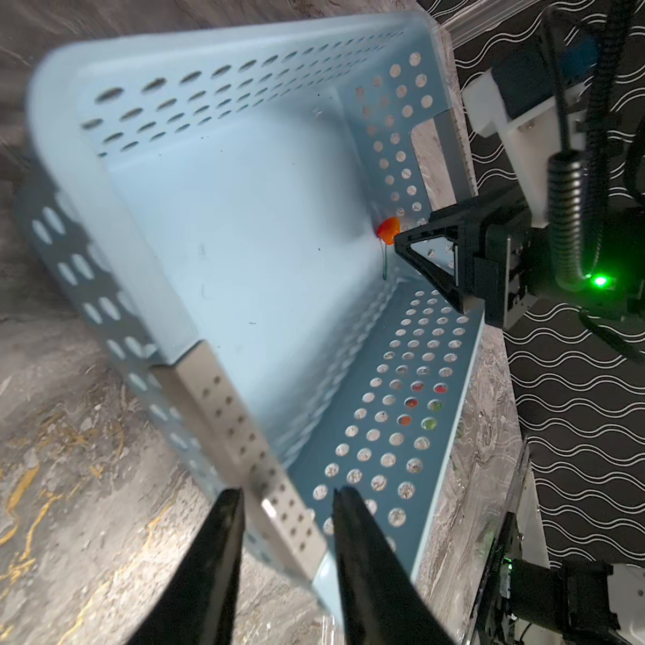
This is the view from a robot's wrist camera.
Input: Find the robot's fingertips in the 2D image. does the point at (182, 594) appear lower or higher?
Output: lower
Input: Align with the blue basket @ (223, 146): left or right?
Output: left
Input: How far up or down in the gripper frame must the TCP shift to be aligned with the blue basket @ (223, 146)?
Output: up 7.2 cm
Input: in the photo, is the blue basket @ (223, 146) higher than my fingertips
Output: yes
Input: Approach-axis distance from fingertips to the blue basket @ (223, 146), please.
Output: ~15.9 cm
